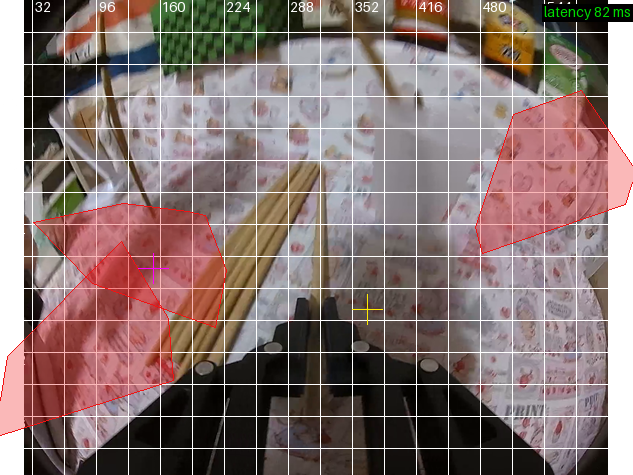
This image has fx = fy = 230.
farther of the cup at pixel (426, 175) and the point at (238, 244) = The point at (238, 244).
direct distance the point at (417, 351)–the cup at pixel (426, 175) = 11cm.
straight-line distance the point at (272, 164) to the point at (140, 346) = 24cm.
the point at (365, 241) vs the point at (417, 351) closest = The point at (417, 351).
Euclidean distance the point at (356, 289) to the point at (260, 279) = 7cm.
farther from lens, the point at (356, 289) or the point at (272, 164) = The point at (272, 164).
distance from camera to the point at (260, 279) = 15cm.
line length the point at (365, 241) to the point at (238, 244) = 10cm.
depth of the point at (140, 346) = 12cm.
